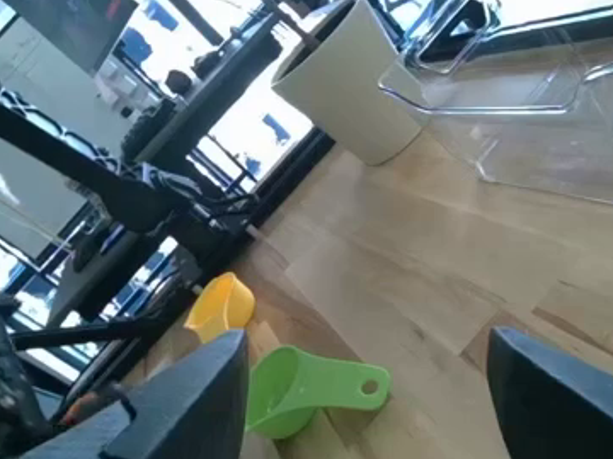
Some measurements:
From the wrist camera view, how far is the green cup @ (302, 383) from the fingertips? 0.265 m
